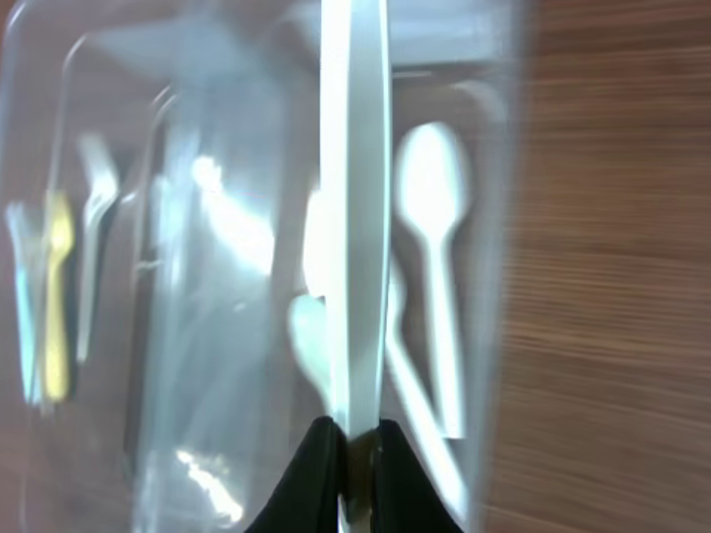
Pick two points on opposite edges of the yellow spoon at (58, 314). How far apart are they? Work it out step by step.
Real size ≈ 16.1 cm
Edges: (56, 402), (61, 193)
Size in the image = √((61 − 56)² + (402 − 193)²) = 209 px
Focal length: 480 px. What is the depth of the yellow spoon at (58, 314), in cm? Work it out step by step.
Depth = focal length × real size ÷ size in the image = 480 × 16.1 ÷ 209 = 37.0 cm
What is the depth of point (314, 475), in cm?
6.8
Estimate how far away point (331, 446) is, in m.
0.08
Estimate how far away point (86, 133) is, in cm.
36.5
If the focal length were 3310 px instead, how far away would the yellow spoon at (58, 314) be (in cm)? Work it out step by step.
Depth = focal length × real size ÷ size in the image = 3310 × 16.1 ÷ 209 = 255.0 cm
